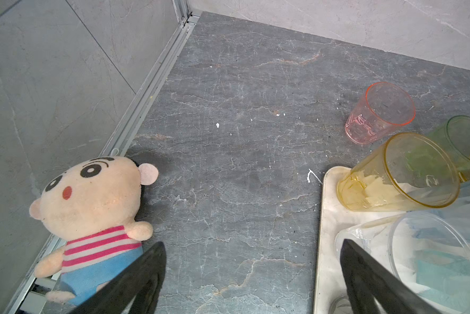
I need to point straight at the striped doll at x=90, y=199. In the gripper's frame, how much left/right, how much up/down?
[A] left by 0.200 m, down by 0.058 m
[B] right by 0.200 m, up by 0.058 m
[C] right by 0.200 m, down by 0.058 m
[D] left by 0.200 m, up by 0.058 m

[A] left by 0.200 m, down by 0.058 m

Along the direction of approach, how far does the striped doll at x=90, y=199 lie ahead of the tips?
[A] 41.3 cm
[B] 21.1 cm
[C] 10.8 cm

[C] 10.8 cm

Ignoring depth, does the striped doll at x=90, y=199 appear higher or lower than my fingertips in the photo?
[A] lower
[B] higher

[B] higher

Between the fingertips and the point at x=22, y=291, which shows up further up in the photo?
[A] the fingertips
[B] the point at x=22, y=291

[A] the fingertips

